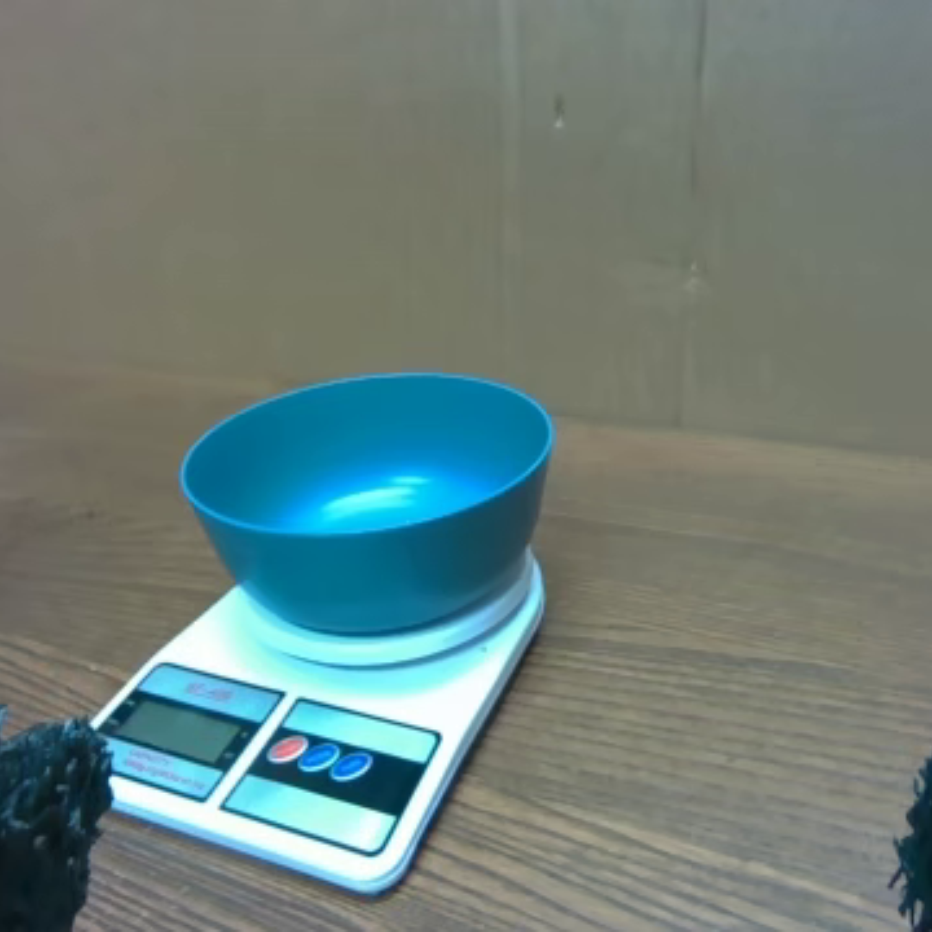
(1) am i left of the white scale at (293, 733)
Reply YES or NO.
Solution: NO
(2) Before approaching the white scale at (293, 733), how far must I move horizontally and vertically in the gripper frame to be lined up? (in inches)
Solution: 3.6 inches to the left / 6.5 inches down
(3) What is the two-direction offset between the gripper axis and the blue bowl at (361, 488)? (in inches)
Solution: 3.5 inches to the left / 5.3 inches down
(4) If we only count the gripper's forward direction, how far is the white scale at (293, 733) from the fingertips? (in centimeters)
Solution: 18.6 centimeters
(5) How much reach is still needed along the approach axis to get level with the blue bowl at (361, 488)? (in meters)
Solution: 0.343 meters
